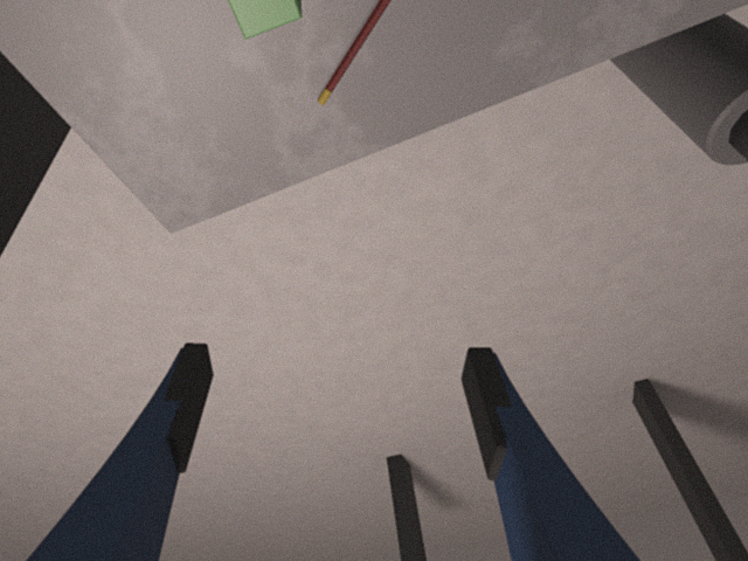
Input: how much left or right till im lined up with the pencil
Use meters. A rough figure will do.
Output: 0.01 metres right or so.
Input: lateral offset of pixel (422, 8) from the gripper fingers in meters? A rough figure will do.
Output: Approximately 0.06 metres right.
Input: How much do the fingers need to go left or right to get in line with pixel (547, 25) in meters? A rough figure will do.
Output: 0.15 metres right, roughly.
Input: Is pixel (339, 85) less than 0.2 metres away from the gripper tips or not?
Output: No
